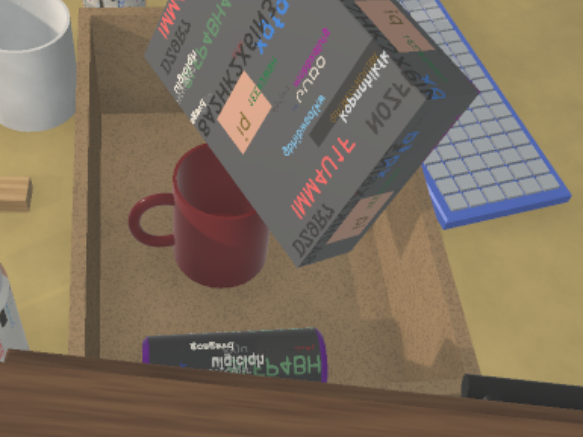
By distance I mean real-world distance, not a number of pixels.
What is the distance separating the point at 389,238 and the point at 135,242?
21.6 centimetres

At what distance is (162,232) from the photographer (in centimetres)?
72.4

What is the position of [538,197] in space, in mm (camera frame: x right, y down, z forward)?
(226, -19, 780)

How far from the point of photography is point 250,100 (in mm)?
597

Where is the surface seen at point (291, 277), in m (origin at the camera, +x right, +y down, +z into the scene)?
(0.000, 0.050, 0.709)

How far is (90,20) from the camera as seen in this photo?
708 mm

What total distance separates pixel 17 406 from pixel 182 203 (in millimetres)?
385

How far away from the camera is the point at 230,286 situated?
0.695 metres

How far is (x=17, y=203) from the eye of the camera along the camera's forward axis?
2.341ft

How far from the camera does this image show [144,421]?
0.253 m

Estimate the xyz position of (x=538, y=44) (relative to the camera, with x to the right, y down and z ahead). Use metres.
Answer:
(0.269, -0.190, 0.939)

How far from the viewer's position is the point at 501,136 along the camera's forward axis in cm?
82.0

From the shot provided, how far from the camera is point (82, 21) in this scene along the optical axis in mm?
706

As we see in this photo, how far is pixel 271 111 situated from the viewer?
1.915 ft
